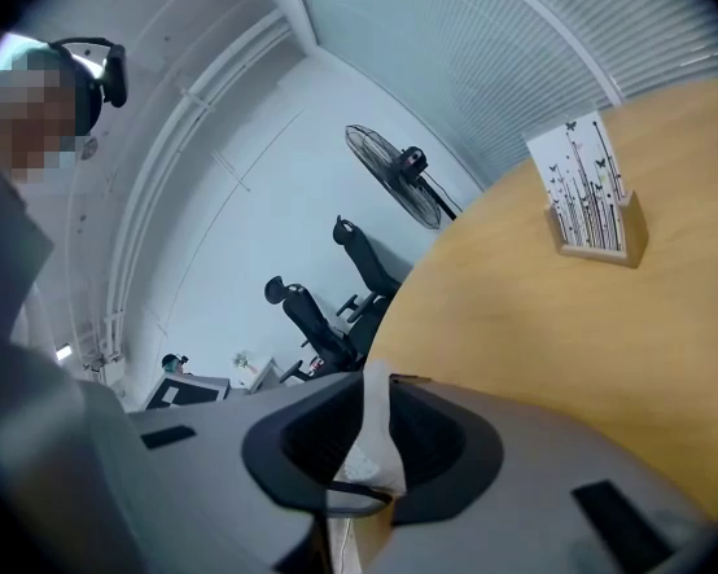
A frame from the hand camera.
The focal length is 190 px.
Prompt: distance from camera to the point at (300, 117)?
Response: Around 1.383 metres.

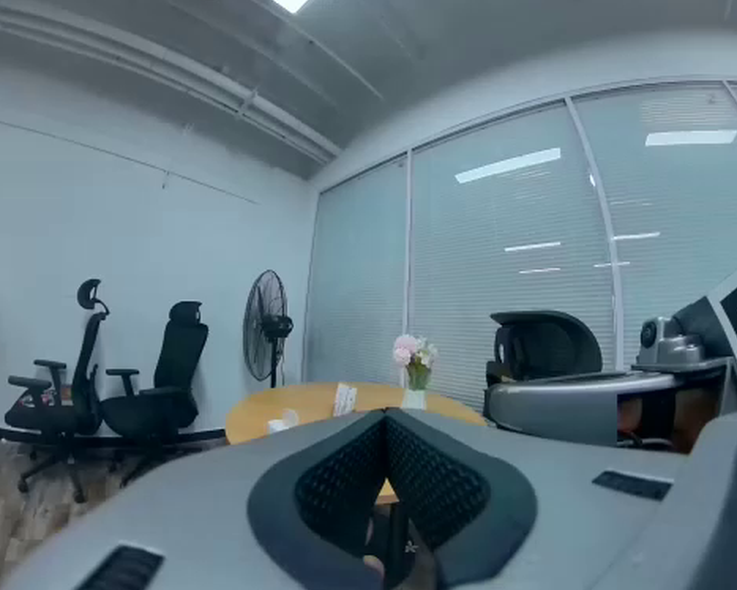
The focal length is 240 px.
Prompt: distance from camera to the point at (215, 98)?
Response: Around 1.413 metres.

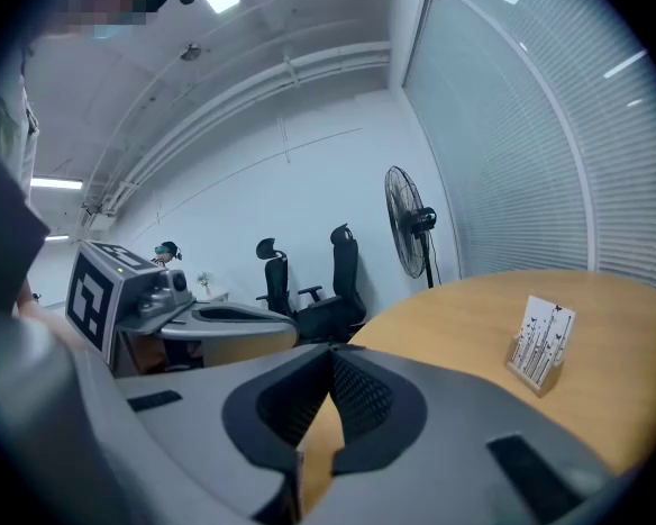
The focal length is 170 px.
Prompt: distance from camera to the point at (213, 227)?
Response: Around 1.946 metres.

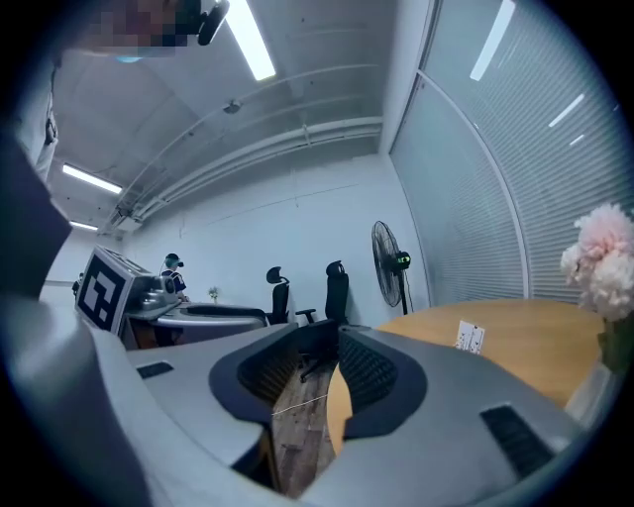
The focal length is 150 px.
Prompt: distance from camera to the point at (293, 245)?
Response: Around 2.000 metres.

